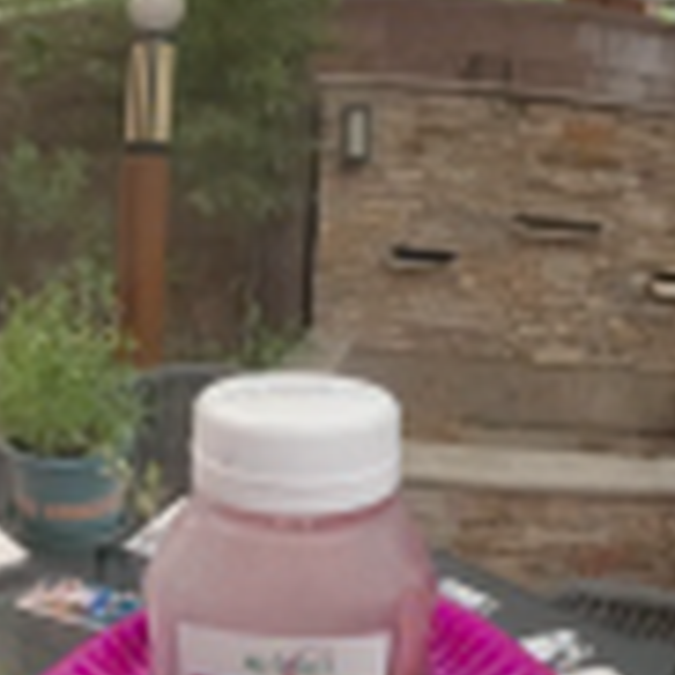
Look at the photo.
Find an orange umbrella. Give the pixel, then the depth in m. The camera can't see the orange umbrella from here.
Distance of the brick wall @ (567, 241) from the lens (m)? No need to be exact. That's 3.2 metres.
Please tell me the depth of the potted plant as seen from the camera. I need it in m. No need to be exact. Maybe 0.6 metres.
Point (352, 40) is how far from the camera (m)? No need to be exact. Estimated at 3.3 metres.
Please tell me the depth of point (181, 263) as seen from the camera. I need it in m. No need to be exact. 3.4 metres or so.
